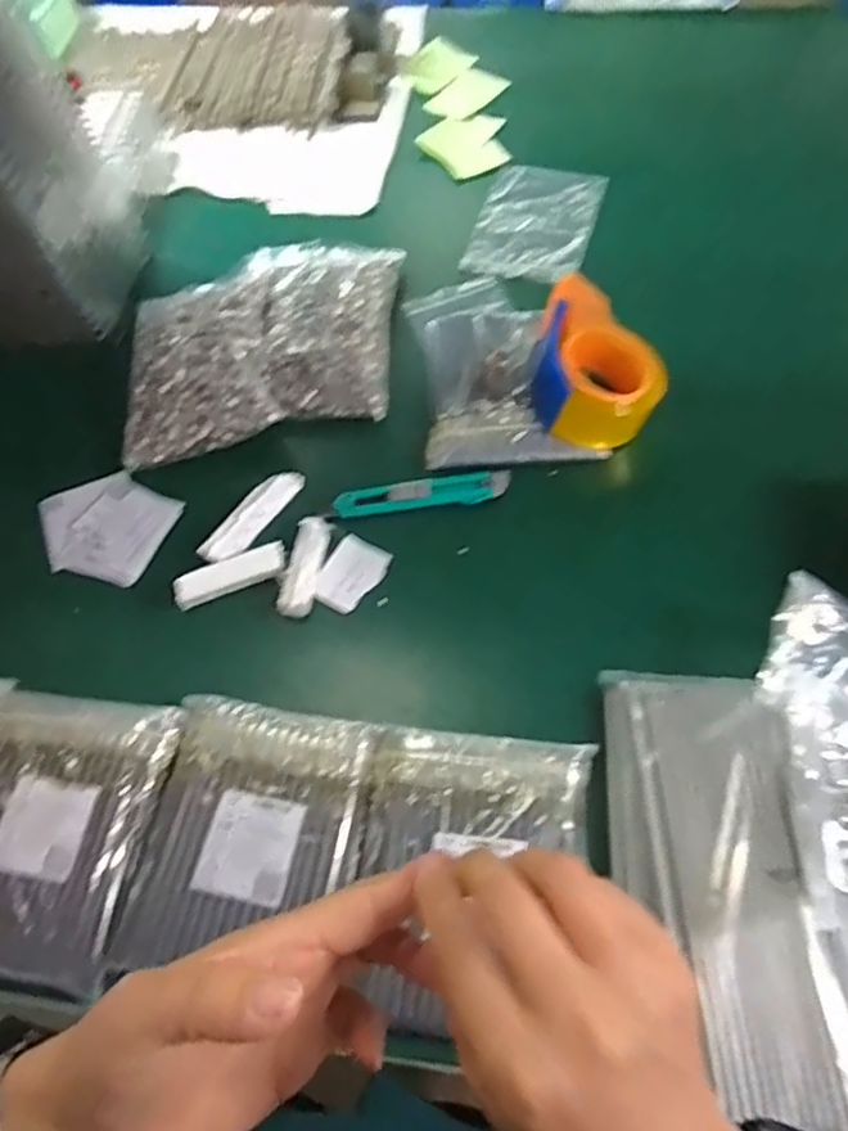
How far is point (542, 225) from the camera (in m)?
0.787
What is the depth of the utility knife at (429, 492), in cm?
63.2
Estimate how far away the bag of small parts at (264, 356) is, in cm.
71.0
